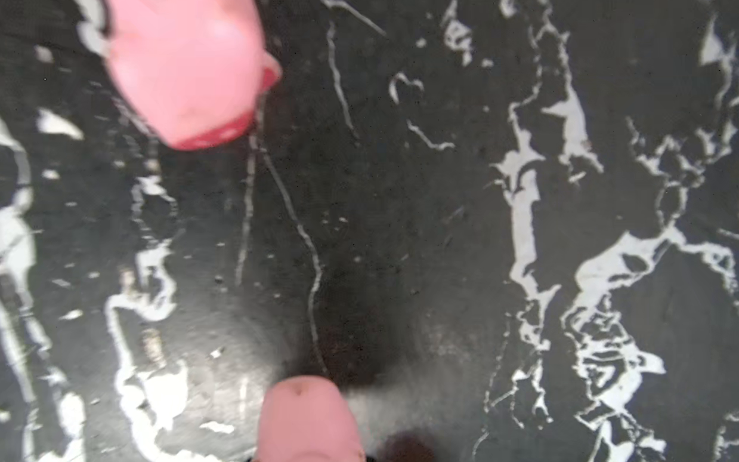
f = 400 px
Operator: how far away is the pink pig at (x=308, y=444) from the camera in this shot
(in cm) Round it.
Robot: 8 cm.
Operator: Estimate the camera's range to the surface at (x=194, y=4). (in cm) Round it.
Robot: 8 cm.
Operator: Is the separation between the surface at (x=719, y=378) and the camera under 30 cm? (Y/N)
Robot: Y.
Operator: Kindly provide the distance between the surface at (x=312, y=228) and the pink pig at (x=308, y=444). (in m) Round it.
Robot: 0.05 m.
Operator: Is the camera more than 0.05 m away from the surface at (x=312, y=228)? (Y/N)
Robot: Y.
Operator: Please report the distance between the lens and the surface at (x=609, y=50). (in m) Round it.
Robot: 0.12 m.
